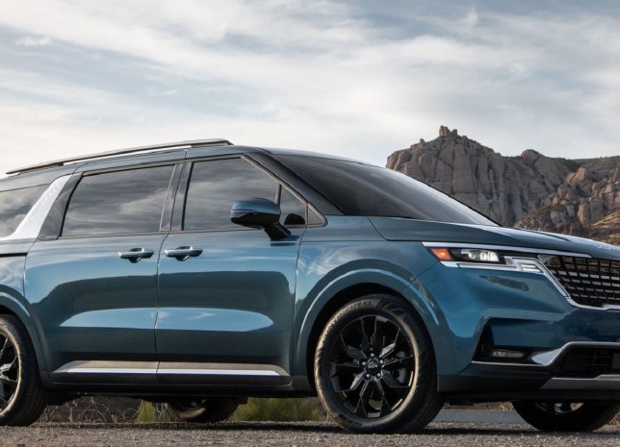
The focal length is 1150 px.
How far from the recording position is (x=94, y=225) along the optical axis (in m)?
8.68

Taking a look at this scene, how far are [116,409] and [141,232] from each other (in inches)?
845

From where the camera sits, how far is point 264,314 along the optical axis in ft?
24.3

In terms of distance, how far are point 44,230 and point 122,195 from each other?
0.77m

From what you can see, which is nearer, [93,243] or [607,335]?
[607,335]

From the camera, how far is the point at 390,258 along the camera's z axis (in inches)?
275

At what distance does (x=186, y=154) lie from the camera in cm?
842

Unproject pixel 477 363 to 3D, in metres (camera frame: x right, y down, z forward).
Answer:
(0.98, 0.82, 6.69)

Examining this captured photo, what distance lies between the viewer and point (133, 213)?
8.47 m

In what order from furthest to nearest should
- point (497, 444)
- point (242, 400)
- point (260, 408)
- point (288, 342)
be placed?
point (260, 408)
point (242, 400)
point (288, 342)
point (497, 444)

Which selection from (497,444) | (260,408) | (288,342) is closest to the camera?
(497,444)

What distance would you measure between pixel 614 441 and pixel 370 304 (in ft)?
5.36

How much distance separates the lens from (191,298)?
7.76 meters

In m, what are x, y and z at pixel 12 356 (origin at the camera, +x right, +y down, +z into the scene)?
(-2.32, 1.03, 8.90)

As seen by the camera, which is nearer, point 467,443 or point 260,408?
point 467,443

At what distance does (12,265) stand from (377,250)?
3351 millimetres

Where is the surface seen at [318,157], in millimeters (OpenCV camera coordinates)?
(59, -477, 8261)

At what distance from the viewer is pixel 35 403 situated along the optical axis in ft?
28.4

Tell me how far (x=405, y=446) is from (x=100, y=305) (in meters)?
3.10

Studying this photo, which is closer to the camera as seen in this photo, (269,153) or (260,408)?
(269,153)

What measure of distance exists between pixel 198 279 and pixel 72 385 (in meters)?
1.45

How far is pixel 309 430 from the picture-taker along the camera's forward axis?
818cm

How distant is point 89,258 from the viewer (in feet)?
27.5
